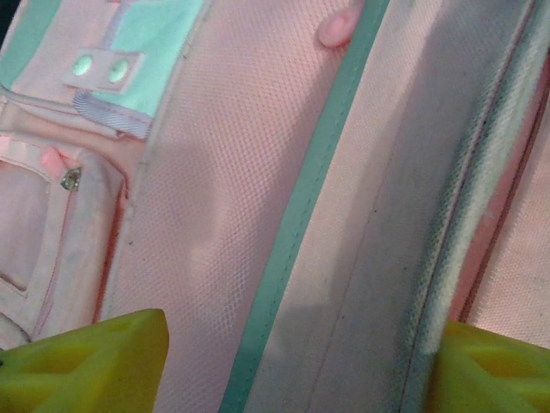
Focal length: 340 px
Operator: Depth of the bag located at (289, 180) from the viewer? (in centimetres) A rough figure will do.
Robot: 13 cm
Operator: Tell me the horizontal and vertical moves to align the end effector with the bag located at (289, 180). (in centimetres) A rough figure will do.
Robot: right 0 cm and up 2 cm
